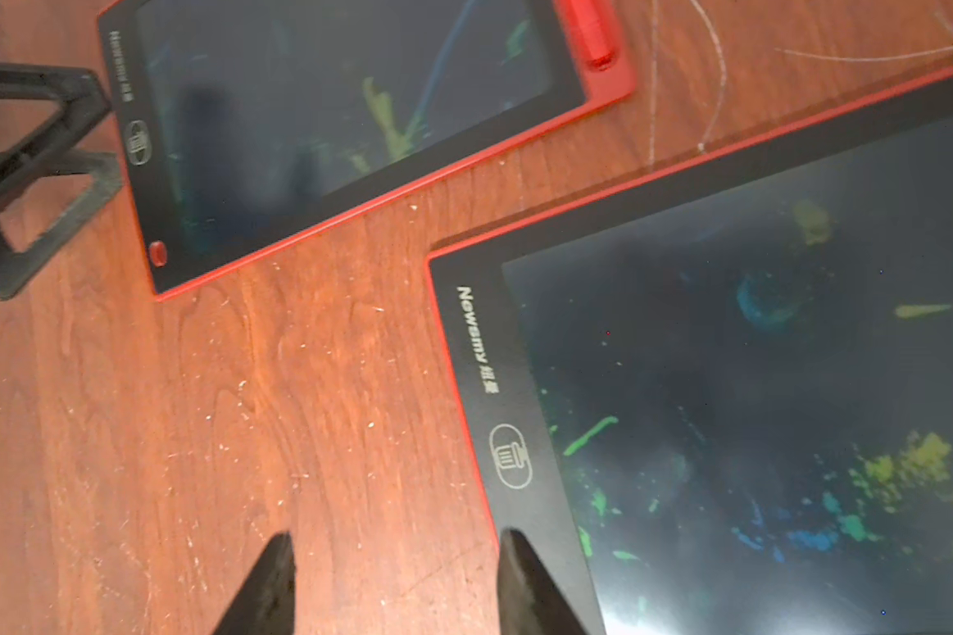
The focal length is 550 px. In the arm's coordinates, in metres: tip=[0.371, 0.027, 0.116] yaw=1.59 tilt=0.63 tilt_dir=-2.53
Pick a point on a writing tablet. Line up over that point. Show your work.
Writing tablet: pixel (833, 378)
Spot straight below the gripper: (520, 430)
Error right in the image ≈ 0.088 m
Error up in the image ≈ 0.021 m
Image right, in the arm's axes = (cos(yaw), sin(yaw)) = (cos(1.59), sin(1.59)) = (-0.019, 1.000)
Image up, in the arm's axes = (-sin(yaw), cos(yaw)) = (-1.000, -0.019)
Move = error right * image right + error up * image up = 0.088 * (-0.019, 1.000) + 0.021 * (-1.000, -0.019) = (-0.023, 0.088) m
New position = tip + move = (0.371, 0.027) + (-0.023, 0.088) = (0.348, 0.115) m
Length of the move = sqrt((-0.023)^2 + 0.088^2) = 0.091 m
Lined up already (within 0.02 m)? 0.091 >= 0.02, so no
